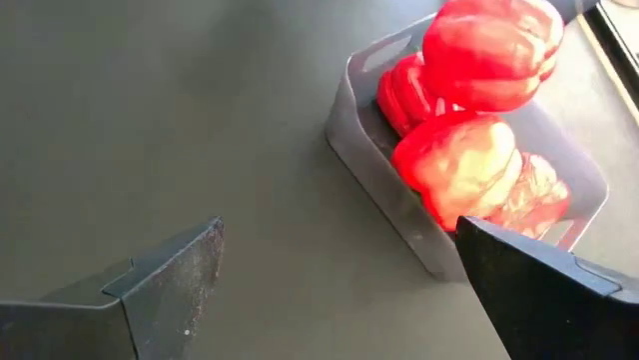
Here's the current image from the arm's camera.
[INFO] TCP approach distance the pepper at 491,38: 11.9 centimetres.
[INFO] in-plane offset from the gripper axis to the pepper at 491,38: Right by 9.4 centimetres, up by 6.7 centimetres.
